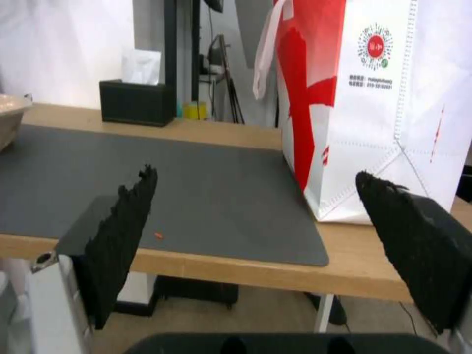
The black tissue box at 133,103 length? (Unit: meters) Approximately 0.23 m.
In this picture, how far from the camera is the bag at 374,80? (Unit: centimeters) Approximately 31 cm.
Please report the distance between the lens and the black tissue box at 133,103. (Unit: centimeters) Approximately 73 cm.
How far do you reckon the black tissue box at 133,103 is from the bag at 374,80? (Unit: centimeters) Approximately 66 cm.
